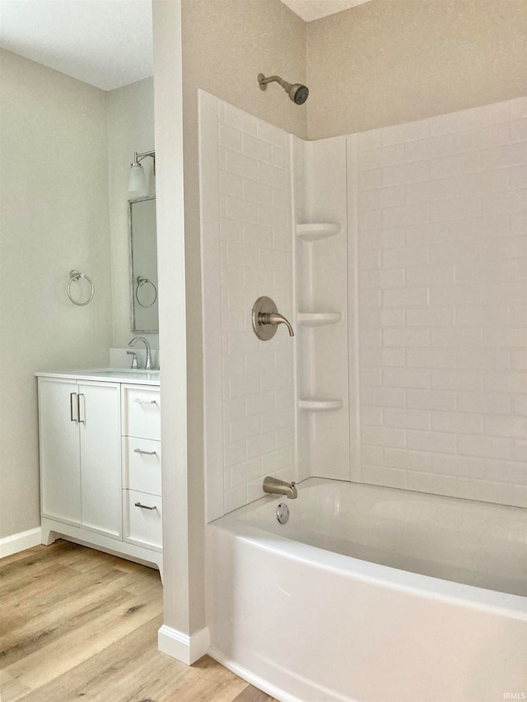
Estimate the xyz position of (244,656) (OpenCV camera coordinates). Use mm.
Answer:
(-68, 1073, 2010)

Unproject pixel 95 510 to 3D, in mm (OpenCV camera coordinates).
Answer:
(-879, 838, 3002)

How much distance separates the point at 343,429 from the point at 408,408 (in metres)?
0.34

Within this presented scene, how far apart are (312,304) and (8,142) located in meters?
1.91

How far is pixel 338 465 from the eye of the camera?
8.90ft

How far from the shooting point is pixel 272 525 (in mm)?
2342

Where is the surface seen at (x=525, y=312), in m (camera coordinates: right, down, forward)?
(1.02, -0.15, 2.22)

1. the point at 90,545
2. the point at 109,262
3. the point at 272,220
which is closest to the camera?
the point at 272,220

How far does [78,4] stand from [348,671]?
10.0 ft

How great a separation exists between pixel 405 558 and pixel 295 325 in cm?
110

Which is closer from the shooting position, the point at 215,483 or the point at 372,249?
the point at 215,483

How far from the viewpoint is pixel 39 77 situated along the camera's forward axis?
3.30 metres

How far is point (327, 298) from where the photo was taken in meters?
2.71

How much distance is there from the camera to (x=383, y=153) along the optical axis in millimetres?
2529

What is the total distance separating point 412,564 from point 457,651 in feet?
2.59

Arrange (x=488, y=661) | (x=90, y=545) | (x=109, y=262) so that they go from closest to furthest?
(x=488, y=661), (x=90, y=545), (x=109, y=262)

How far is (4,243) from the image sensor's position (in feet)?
10.1

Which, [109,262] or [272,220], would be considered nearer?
[272,220]

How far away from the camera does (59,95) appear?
3.40m

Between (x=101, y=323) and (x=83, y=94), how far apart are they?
1.42 m

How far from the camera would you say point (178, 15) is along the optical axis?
6.61 feet

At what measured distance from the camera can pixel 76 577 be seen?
2.80 m

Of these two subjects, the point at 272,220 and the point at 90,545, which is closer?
the point at 272,220
